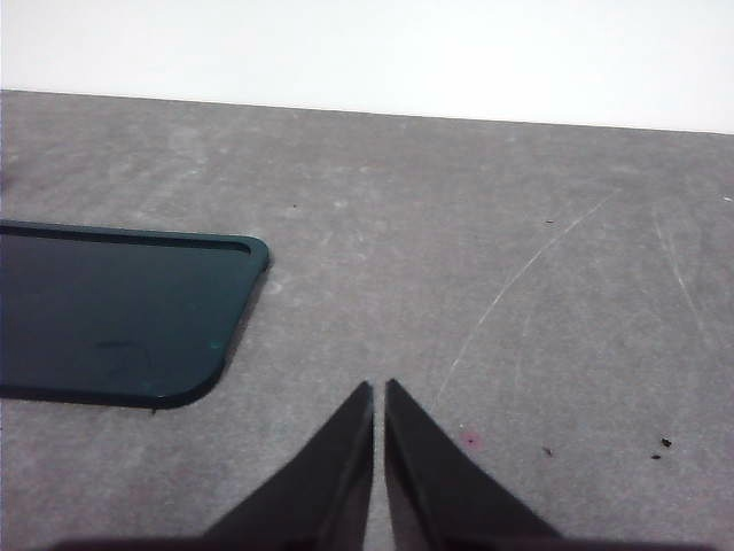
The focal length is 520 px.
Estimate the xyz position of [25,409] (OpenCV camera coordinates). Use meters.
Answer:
(-0.173, 0.067, 0.256)

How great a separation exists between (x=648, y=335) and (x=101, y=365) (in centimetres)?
32.4

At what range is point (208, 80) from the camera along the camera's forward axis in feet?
2.218

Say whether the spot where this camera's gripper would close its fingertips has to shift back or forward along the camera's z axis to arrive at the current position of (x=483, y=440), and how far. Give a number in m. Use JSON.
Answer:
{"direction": "forward", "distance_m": 0.132}

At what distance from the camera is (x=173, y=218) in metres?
0.427

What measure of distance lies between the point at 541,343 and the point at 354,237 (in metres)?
0.171

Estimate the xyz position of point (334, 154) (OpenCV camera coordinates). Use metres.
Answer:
(-0.046, -0.130, 0.563)

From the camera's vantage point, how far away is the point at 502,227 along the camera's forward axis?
44.2 centimetres

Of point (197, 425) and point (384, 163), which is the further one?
point (384, 163)

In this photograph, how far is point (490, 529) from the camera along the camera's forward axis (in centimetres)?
6.7

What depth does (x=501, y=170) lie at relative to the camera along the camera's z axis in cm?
54.9

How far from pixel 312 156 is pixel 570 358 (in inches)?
13.93

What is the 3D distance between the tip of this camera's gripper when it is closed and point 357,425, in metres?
0.026

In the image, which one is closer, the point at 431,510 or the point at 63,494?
the point at 431,510

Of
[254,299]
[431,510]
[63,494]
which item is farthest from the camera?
[254,299]

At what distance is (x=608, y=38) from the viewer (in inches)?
24.55

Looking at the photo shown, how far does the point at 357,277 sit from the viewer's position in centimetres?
36.9

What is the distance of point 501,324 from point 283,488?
0.271 meters

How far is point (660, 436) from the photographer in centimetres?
26.2

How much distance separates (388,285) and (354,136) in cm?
30.9

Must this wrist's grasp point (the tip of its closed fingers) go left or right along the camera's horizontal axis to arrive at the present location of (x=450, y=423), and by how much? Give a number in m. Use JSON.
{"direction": "right", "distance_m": 0.037}

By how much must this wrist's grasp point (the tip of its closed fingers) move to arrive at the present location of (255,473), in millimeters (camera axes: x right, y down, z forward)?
(-55, 60, 110)

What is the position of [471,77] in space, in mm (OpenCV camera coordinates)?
(121, -248, 656)

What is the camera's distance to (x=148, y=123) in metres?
0.611

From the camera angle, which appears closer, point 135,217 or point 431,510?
point 431,510

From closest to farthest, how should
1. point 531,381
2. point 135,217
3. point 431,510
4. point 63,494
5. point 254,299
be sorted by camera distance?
point 431,510 → point 63,494 → point 531,381 → point 254,299 → point 135,217

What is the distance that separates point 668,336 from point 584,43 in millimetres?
442
